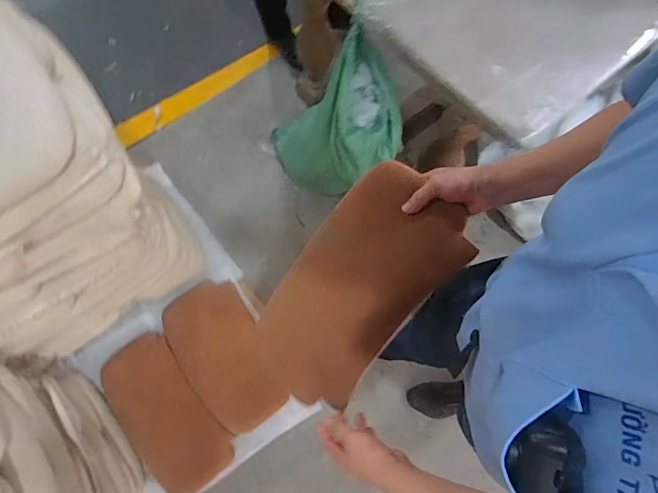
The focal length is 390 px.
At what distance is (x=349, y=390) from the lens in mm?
701

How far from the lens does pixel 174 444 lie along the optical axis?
42.12 inches

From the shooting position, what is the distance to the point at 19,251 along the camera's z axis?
0.645 meters

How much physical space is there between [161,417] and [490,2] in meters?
1.335

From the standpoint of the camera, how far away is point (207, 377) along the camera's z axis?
1.144 meters

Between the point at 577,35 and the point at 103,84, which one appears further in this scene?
the point at 103,84

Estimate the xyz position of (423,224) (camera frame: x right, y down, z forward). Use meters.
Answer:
(0.147, -0.034, 0.607)

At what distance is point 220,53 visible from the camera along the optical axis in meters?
1.864

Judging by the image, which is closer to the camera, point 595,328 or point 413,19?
point 595,328

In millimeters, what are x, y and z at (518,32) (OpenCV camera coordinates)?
(415, -470, 864)

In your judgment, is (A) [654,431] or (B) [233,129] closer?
(A) [654,431]

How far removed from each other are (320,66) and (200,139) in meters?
0.567

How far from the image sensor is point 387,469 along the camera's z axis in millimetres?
516

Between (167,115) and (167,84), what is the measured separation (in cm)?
30.8

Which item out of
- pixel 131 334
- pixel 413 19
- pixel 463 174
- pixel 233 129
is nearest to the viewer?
pixel 463 174

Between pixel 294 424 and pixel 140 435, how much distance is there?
416mm

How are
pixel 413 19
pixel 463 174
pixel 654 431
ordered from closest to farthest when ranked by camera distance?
pixel 654 431, pixel 463 174, pixel 413 19

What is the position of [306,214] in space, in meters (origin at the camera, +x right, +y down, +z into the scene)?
(-0.085, -0.118, 1.468)

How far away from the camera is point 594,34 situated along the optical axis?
2.805 feet

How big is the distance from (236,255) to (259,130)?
1.883ft

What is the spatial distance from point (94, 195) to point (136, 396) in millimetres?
662

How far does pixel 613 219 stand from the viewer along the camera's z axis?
26.0 cm

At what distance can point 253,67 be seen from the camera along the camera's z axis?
170.4cm
